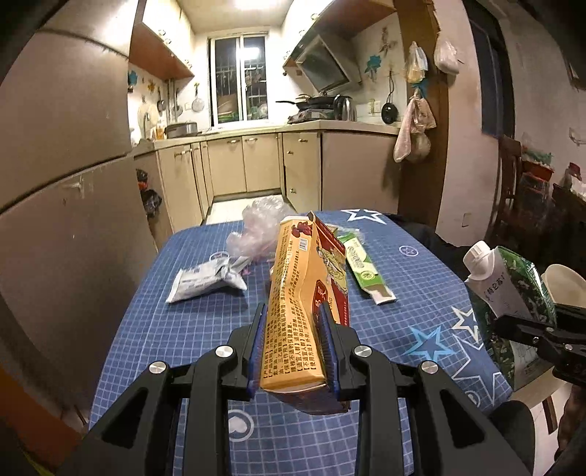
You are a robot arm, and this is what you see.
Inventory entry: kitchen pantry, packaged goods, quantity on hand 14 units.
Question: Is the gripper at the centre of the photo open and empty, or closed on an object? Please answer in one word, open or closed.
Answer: Closed

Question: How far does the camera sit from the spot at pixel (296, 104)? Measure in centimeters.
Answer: 178.1cm

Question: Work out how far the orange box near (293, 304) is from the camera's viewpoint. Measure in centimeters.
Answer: 11.3cm

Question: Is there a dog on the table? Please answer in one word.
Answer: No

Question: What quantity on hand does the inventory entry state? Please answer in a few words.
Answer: 14 units

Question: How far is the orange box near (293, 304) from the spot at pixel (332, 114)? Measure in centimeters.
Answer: 152.3cm

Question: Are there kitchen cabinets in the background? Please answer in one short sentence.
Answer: Yes, there are kitchen cabinets in the background.

